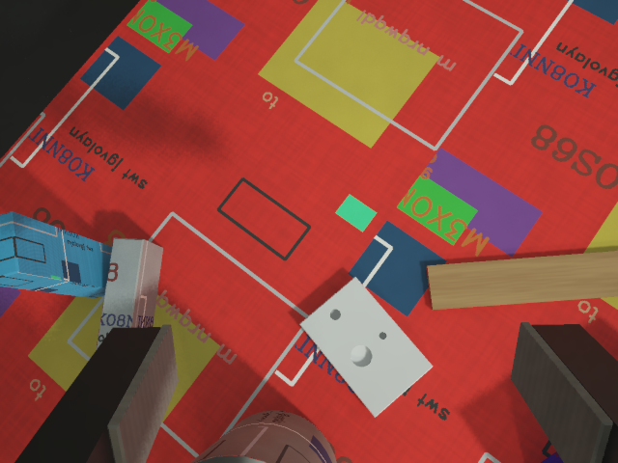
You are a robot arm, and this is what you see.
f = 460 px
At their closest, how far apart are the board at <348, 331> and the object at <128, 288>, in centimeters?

About 9.4 centimetres.

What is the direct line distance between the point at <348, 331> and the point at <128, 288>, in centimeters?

About 13.1 centimetres.

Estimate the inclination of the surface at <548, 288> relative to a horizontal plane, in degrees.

About 0 deg.

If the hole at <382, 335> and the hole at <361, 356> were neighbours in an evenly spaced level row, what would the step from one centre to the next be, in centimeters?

About 1.7 centimetres.

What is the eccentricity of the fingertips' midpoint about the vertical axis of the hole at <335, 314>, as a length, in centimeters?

About 1.7 centimetres.

